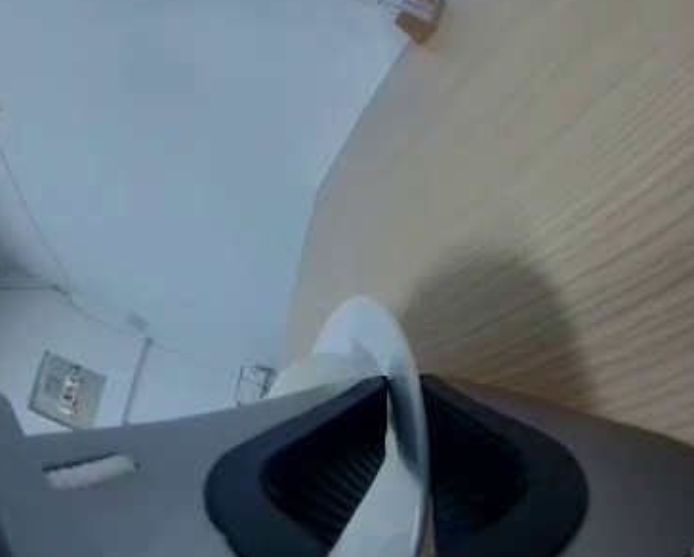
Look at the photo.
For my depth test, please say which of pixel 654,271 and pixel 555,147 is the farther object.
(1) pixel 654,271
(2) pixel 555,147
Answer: 2
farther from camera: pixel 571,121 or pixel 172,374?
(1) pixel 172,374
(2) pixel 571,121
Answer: 1
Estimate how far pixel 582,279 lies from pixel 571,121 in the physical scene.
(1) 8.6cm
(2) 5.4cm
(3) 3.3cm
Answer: 1
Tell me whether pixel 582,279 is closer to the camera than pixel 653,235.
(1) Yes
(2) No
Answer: 2
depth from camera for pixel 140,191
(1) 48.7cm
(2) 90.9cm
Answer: 2
